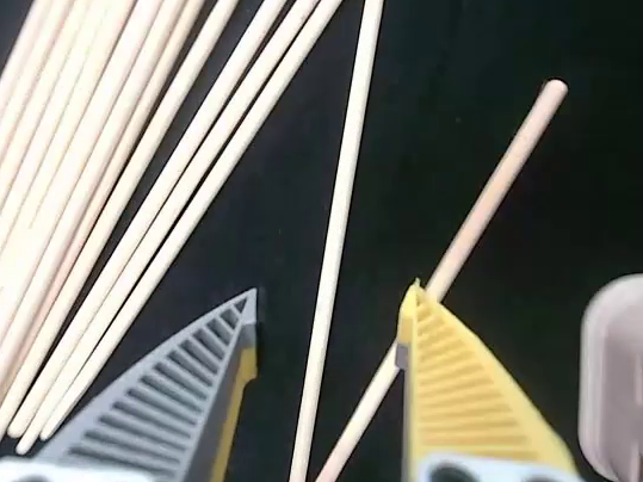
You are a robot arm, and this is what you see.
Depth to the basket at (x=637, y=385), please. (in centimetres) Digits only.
16.5
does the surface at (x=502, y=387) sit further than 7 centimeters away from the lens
yes
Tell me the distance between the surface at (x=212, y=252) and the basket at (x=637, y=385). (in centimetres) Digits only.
13.3
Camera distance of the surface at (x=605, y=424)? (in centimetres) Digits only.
18.3
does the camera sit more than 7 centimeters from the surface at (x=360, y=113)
yes
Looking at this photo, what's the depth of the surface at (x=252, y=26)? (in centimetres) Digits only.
16.3
